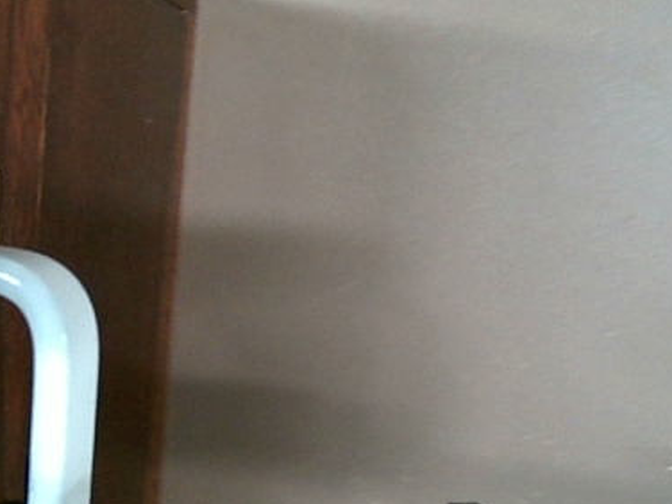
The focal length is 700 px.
[request] Between the surface at (335, 122) and the white handle near (58, 449), what's closest to the camera?
[reply] the white handle near (58, 449)
[request] Can you tell if the surface at (75, 104) is more than 10 centimetres away from the camera?
[reply] yes
[request] camera to the surface at (546, 378) distance pls
[reply] 25.8 centimetres
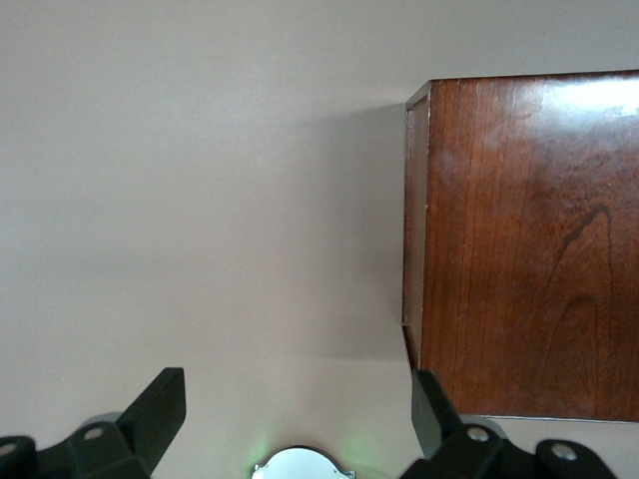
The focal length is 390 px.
[request] Between the surface at (366, 343) and the surface at (332, 114), what's closest to the camera?
[reply] the surface at (332, 114)
[request] Can you tell if the box near (529, 250) is more than 50 centimetres away from the camera?
[reply] no
[request] camera to the surface at (324, 122) distance pls
[reply] 55.9 centimetres
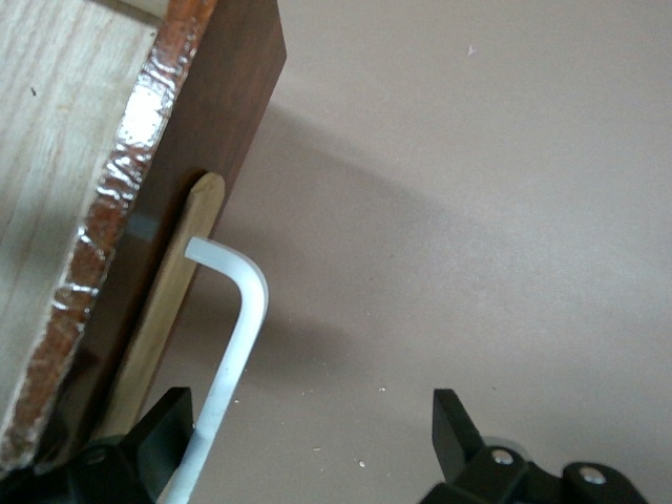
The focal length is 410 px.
[request] Between the surface at (655, 338) and the white handle near (237, 326), what's closest to the camera?
[reply] the white handle near (237, 326)
[request] Can you tell if the surface at (288, 203) is more than 13 centimetres away from the camera?
[reply] yes
[request] camera to the surface at (327, 368) distance pls
[reply] 27.8 centimetres
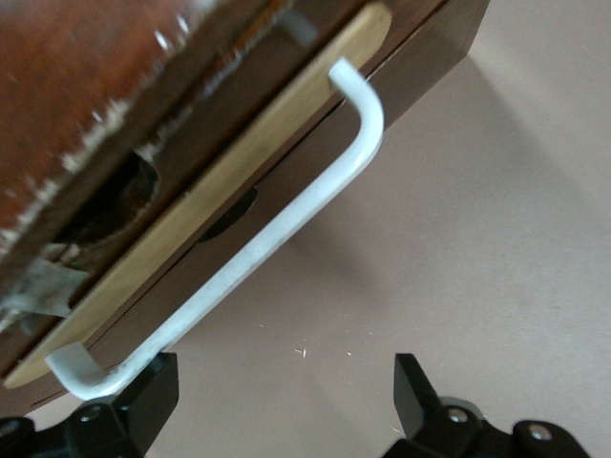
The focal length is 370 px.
[request] Between the handle near (236, 272) and the surface at (582, 408), what's closest to the camera?
[reply] the handle near (236, 272)
[request] Can you tell if the surface at (410, 176) is more than 10 centimetres away from the camera?
[reply] yes
[request] camera to the surface at (390, 402) distance pls
[reply] 27.5 centimetres
